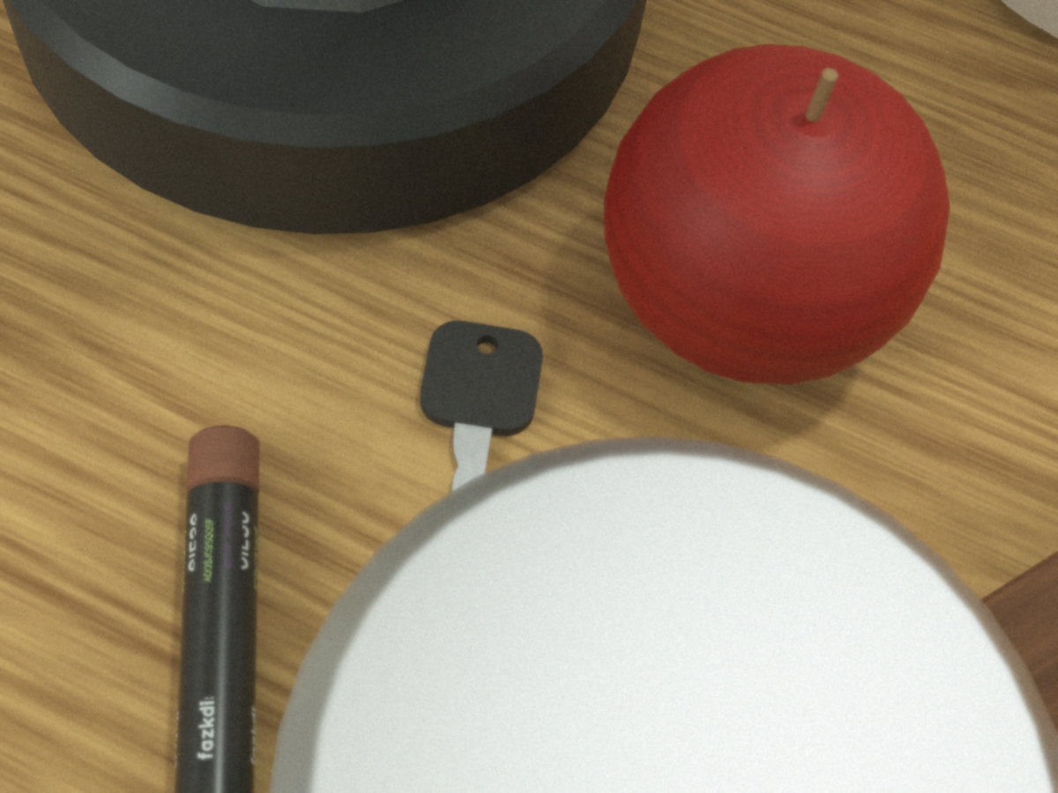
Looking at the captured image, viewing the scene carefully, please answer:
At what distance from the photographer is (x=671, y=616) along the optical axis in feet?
0.438

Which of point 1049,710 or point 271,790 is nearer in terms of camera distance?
point 271,790

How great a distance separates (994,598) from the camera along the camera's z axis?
22.9 centimetres

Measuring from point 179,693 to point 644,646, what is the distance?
119 millimetres

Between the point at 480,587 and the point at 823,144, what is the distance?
0.126 m

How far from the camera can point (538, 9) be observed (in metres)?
0.268

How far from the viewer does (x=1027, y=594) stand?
230 millimetres

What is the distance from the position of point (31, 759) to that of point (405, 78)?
0.132m

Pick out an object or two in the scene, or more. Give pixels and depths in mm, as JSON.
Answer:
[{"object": "key", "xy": [480, 388], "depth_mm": 266}]

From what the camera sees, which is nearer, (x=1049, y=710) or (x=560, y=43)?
(x=1049, y=710)

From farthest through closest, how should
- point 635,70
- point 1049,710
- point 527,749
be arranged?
point 635,70, point 1049,710, point 527,749

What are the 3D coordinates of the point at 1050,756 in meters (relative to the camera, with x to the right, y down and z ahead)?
(0.048, 0.033, 0.132)

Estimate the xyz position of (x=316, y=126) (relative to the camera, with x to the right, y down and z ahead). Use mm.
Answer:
(-38, -48, 253)

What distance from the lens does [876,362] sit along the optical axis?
279 millimetres

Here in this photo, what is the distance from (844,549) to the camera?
138 millimetres

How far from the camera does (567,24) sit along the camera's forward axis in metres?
0.267

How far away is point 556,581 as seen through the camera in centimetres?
13.4
